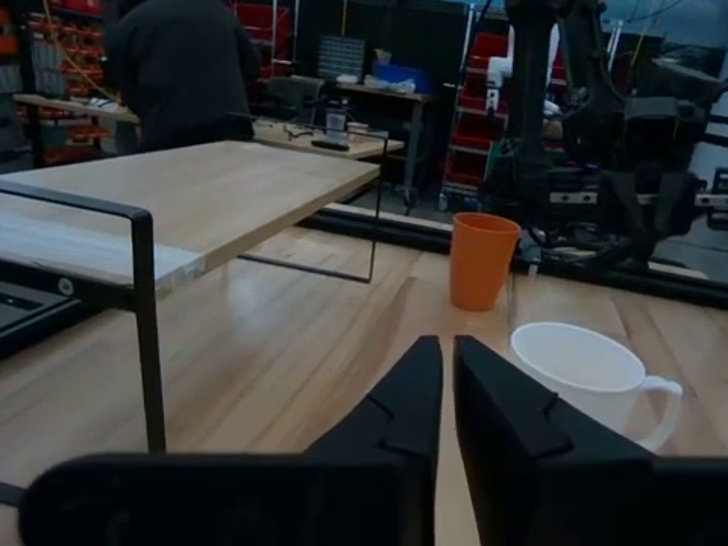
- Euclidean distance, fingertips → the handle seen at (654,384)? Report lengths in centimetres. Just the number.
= 24.8
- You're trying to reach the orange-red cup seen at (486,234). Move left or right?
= right
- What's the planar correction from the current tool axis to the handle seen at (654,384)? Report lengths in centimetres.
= right: 14.2 and down: 11.2
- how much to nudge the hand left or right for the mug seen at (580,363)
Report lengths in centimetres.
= right: 10.7
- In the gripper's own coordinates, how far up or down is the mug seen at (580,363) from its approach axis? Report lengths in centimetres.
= down: 11.6
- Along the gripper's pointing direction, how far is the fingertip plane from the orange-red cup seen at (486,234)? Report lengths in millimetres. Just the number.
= 431
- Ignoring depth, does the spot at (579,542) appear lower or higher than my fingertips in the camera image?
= lower
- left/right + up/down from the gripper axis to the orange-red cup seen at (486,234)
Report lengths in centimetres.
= right: 7.2 and down: 8.4
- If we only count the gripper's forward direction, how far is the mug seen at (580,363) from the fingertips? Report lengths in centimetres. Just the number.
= 20.3
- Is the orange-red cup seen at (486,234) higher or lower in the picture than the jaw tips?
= higher
